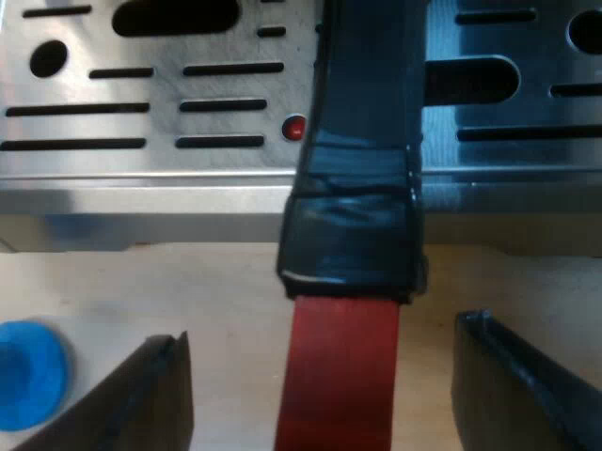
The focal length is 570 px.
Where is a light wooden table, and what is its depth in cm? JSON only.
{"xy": [113, 282], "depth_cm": 28.4}
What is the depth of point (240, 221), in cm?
23.3
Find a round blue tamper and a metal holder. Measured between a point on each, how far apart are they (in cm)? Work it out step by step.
Round blue tamper: pixel (28, 376), depth ≈ 25.7 cm
Metal holder: pixel (362, 189), depth ≈ 10.4 cm
Offset across the image ≈ 15.1 cm
Depth offset = 25.7 − 10.4 = 15.3 cm
Distance = √(offset across the image² + depth offset²) = √(15.1² + 15.3²) = 21.5 cm
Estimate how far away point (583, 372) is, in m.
0.241
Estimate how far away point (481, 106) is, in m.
0.214
